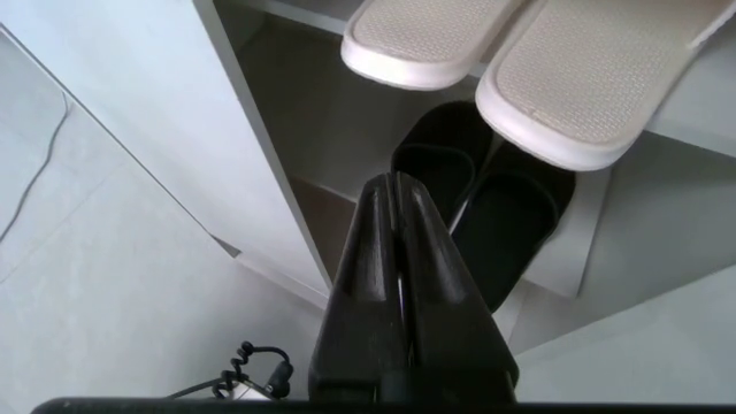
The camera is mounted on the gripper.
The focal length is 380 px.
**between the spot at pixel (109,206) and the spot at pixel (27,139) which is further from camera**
the spot at pixel (27,139)

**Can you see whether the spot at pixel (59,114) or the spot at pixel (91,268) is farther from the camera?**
the spot at pixel (59,114)

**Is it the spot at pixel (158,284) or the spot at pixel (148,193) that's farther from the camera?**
the spot at pixel (148,193)

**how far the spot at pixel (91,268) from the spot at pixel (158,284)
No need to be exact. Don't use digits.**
seventeen centimetres

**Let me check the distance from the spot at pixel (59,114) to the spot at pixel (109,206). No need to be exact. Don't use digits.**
forty-two centimetres

